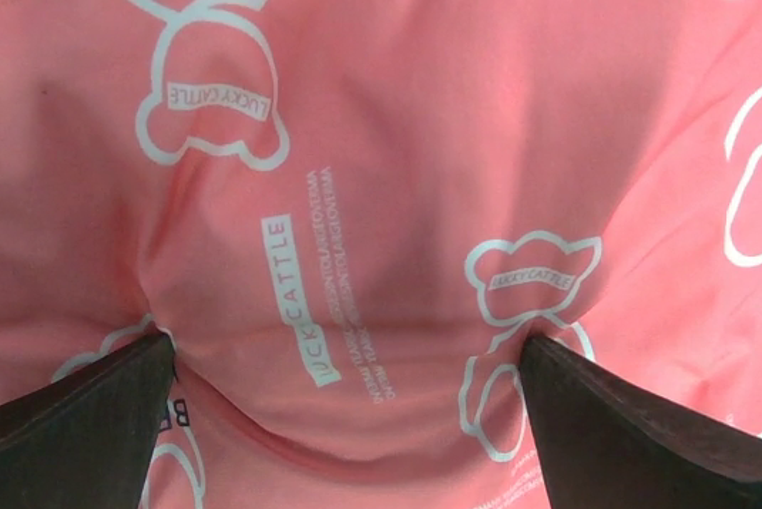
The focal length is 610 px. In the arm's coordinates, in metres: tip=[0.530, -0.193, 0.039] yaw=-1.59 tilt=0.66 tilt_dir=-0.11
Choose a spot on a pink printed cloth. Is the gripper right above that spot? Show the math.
Pink printed cloth: pixel (359, 147)
Spot straight below the gripper: (347, 346)
Error right in the image ~ 0.001 m
Error up in the image ~ 0.048 m
Image right, in the arm's axes = (cos(yaw), sin(yaw)) = (cos(-1.59), sin(-1.59)) = (-0.019, -1.000)
Image up, in the arm's axes = (-sin(yaw), cos(yaw)) = (1.000, -0.019)
Move = error right * image right + error up * image up = 0.001 * (-0.019, -1.000) + 0.048 * (1.000, -0.019) = (0.048, -0.002) m
Goal = tip + move = (0.530, -0.193) + (0.048, -0.002) = (0.578, -0.195) m
Length of the move = sqrt(0.048**2 + (-0.002)**2) = 0.048 m
Lined up (within 0.02 m)? 0.048 >= 0.02, so no
